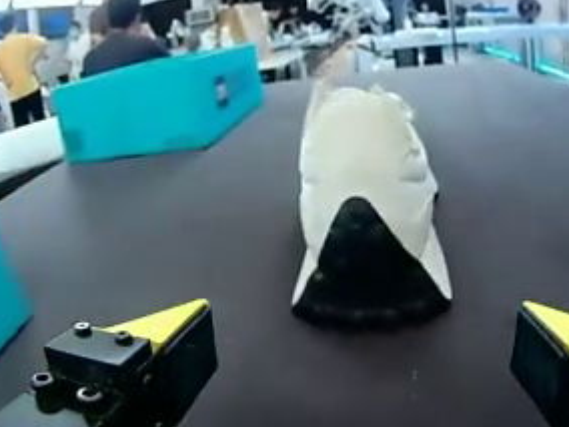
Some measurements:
If I'm looking through this camera, how far away is point [295, 257]? Tell me briefly. Somewhere near 31.4 cm.
distance camera point [21, 13]
Tell me briefly. Somewhere near 519.3 cm.
Any idea how far point [75, 237] is from point [489, 265]? Tell me briefly. My estimate is 38.9 cm.
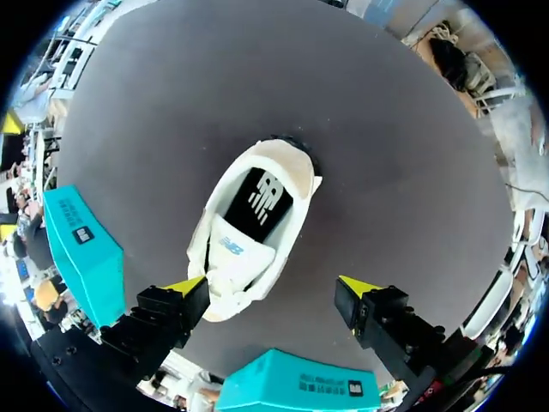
If I'm looking through this camera, how far away is point [293, 101]? Tell me briefly. Somewhere near 20.6 cm.
distance camera point [153, 235]
Tell me briefly. Somewhere near 28.6 cm.
Any idea how far point [368, 192] is from point [326, 314]? Tell me briefly. My estimate is 21.9 cm.
